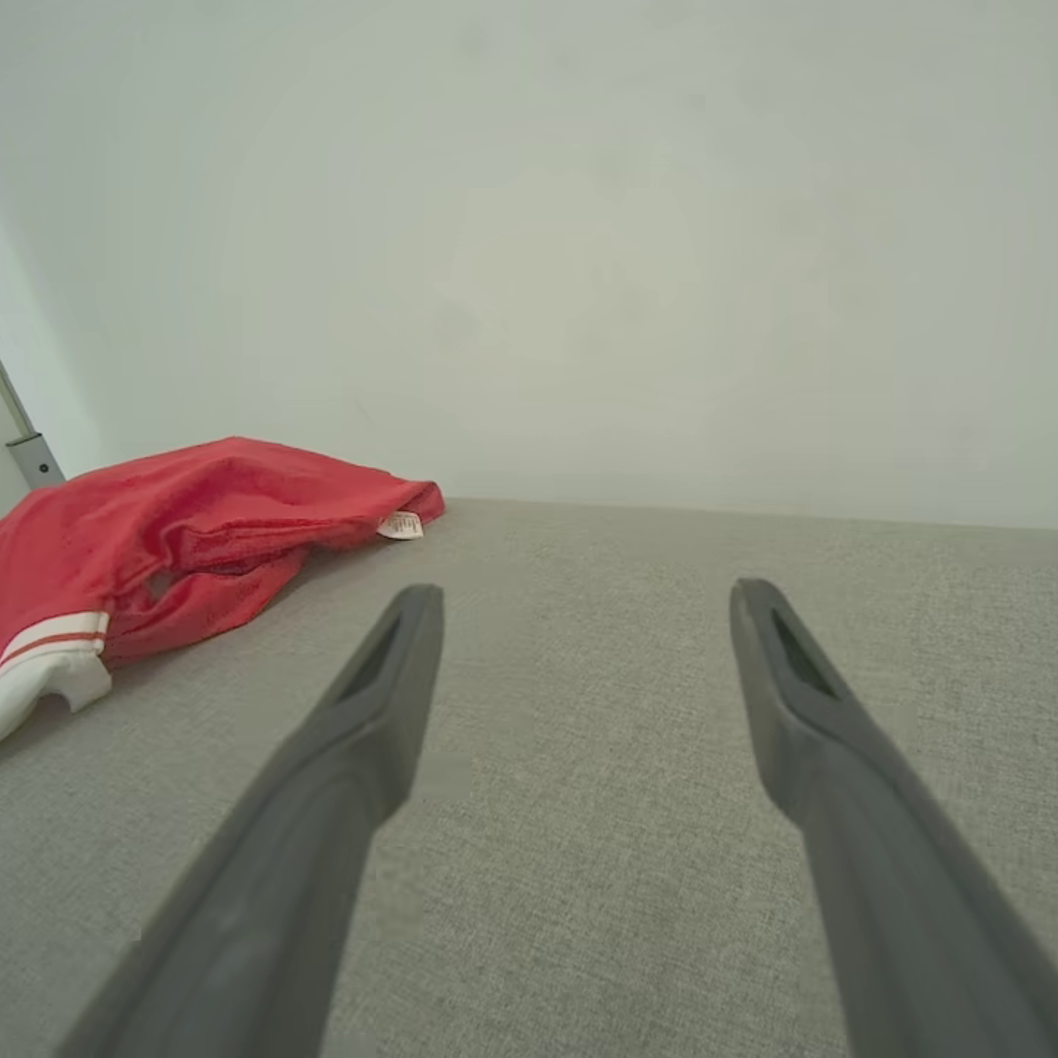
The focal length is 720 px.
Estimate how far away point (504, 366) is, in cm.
66.3
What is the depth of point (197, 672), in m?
0.359
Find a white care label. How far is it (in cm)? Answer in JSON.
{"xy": [398, 526], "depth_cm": 47.3}
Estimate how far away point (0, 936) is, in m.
0.244
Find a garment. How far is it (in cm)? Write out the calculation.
Pixel: (137, 556)
Opposite edges: (33, 492), (127, 660)
Apparent size = √((127 - 33)² + (660 - 492)²) = 193 px
Real size ≈ 10.3 cm
Depth = focal length · real size / apparent size = 720 · 10.3 / 193 = 38.4 cm
